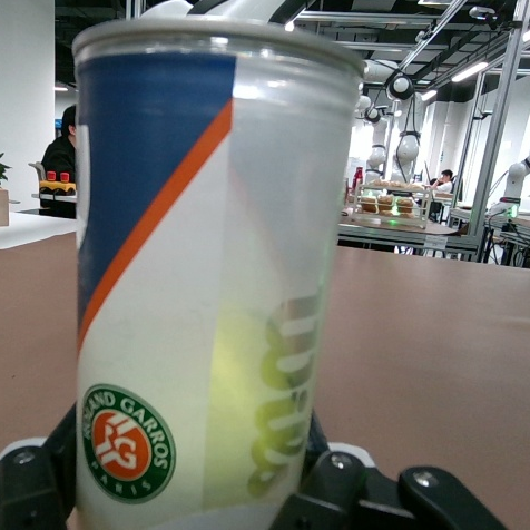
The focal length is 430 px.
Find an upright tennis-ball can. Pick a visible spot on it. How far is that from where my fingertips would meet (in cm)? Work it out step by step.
Where the fingertips would meet: at (194, 430), depth ≈ 16.4 cm
Upright tennis-ball can: at (212, 285), depth ≈ 8.9 cm
Forward = object depth - fingertip depth = 8.9 - 16.4 = -7.5 cm
Right of the fingertips ≈ 0.8 cm
Down from the fingertips ≈ -5.9 cm
Total distance = √(forward² + right² + down²) = √((-7.5)² + 0.8² + (-5.9)²) = 9.6 cm
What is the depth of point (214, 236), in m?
0.087
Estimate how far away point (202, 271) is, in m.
0.088
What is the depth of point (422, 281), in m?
0.840
